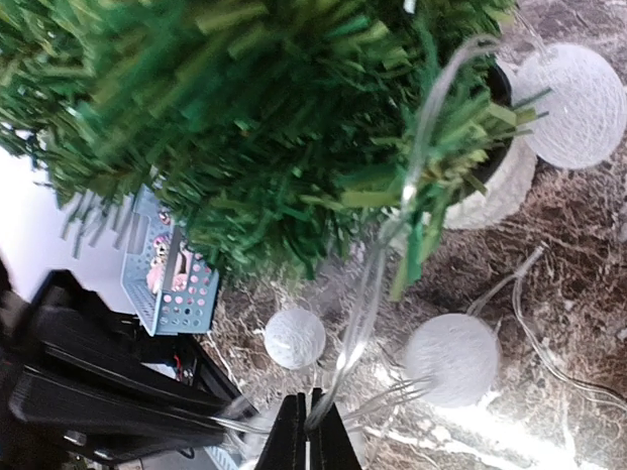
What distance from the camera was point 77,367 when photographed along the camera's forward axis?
10.3cm

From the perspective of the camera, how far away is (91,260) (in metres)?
0.599

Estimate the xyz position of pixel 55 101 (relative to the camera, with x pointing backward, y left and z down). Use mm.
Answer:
(-68, 68, -35)

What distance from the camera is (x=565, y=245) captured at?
157 millimetres

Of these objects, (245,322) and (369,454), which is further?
(245,322)

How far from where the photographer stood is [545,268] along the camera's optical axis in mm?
164

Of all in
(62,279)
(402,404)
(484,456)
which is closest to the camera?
(62,279)

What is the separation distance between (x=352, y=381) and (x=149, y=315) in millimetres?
334

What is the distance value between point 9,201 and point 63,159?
64.4 centimetres

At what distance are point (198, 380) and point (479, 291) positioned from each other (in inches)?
15.92

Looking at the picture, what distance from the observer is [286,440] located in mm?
68

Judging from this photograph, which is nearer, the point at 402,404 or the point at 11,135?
the point at 11,135

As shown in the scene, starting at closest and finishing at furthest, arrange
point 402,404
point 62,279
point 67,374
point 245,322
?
1. point 67,374
2. point 62,279
3. point 402,404
4. point 245,322

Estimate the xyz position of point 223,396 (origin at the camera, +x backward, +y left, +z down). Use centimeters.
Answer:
(-38.9, 11.1, 20.2)

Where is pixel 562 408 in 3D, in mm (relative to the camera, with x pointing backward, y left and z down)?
(-137, -135, 94)

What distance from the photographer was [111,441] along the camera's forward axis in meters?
0.112

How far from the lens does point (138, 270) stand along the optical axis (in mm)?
614

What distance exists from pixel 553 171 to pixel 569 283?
0.066 meters

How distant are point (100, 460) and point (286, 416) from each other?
0.108 meters

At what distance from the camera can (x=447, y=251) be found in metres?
0.216

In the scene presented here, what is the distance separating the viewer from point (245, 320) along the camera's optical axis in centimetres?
38.1

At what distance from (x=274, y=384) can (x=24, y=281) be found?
562 millimetres

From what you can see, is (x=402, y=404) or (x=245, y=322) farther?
(x=245, y=322)
